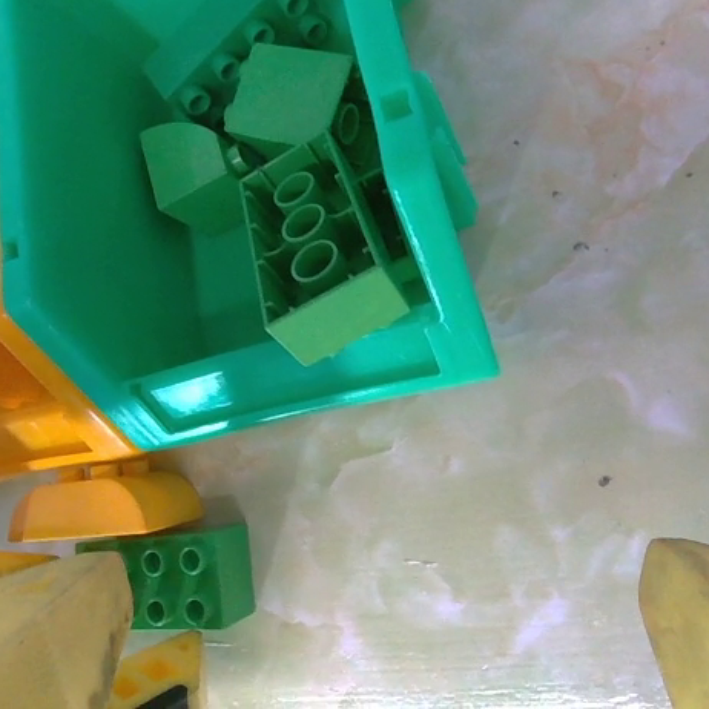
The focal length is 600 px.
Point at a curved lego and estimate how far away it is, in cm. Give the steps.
Location: (158, 501)
Edge pixels: (13, 517), (198, 497)
Span in pixels = sqrt((198 - 13)**2 + (517 - 497)**2) = 186 px
Real span ~ 6.6 cm
Depth = focal length * real span / span in pixels = 600 * 6.6 / 186 = 21.3 cm
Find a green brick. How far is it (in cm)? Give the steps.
Location: (192, 574)
Edge pixels: (161, 535), (173, 628)
Span in pixels = sqrt((173 - 161)**2 + (628 - 535)**2) = 94 px
Real span ~ 3.1 cm
Depth = focal length * real span / span in pixels = 600 * 3.1 / 94 = 19.8 cm
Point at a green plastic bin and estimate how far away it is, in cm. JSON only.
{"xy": [141, 303], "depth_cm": 19.8}
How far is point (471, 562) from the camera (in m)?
0.188
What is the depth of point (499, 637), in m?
0.182
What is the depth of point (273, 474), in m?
0.216
